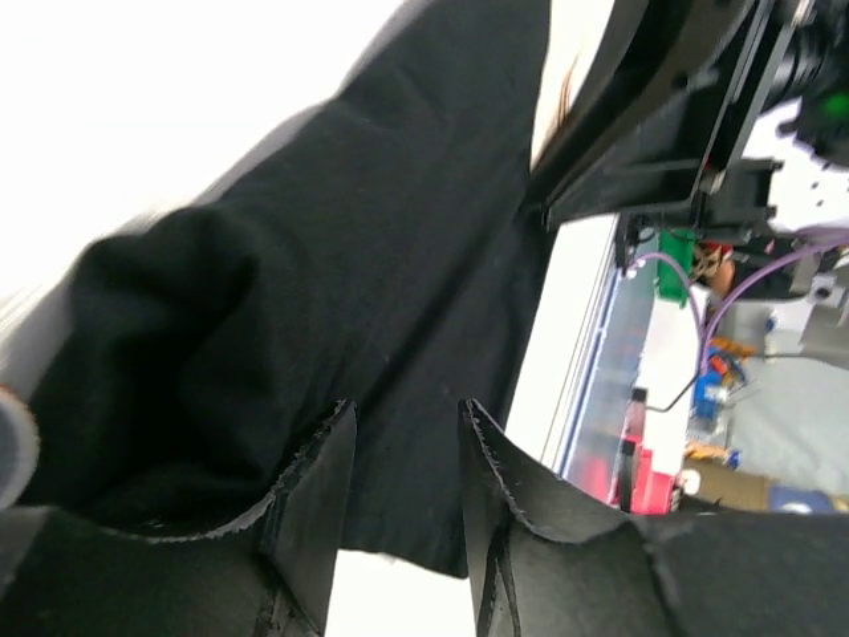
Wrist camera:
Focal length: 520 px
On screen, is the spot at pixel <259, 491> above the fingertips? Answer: No.
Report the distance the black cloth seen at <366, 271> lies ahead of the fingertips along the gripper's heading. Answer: 0.028 m in the pointing direction.
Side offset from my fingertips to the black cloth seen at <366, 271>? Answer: Around 0.010 m left.
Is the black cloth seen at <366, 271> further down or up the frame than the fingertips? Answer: In the frame, the black cloth seen at <366, 271> appears further up.
